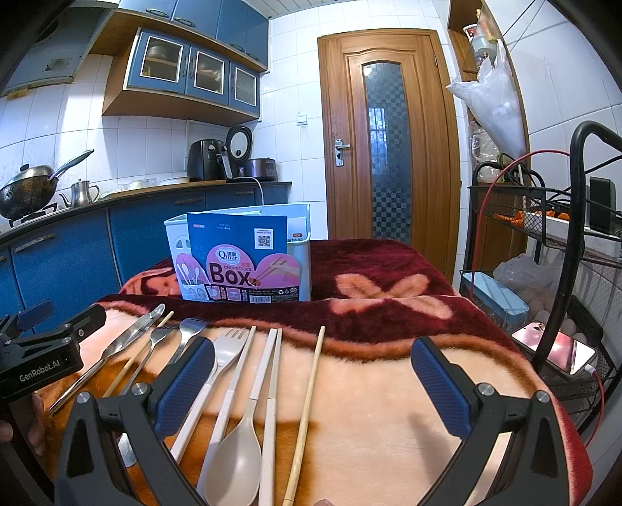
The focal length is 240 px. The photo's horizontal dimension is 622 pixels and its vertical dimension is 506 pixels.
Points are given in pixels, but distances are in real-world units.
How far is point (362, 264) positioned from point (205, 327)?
26.3 centimetres

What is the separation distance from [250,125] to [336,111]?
27.45 inches

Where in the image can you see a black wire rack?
[544,273]

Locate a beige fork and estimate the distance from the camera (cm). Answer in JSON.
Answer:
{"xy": [229, 343], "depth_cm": 17.4}

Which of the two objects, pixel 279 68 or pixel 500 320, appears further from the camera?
pixel 279 68

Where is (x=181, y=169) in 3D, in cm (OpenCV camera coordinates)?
(-85.5, -62.7, 131.2)

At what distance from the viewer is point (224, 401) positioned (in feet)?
0.404

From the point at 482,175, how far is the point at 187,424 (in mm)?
1337

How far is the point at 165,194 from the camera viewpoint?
28.44 inches

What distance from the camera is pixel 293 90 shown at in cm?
138.7

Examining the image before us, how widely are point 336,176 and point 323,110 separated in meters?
0.470

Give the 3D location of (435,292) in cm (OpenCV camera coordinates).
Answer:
(15.9, 3.6, 27.6)

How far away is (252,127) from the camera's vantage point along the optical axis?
5.208 feet

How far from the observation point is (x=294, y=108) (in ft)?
4.670

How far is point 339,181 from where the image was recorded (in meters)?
1.442

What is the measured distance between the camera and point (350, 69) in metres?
1.184

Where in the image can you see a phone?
(556,346)

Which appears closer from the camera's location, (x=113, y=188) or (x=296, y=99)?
(x=113, y=188)

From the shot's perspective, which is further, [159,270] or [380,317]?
[159,270]

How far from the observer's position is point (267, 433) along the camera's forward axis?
10.0cm
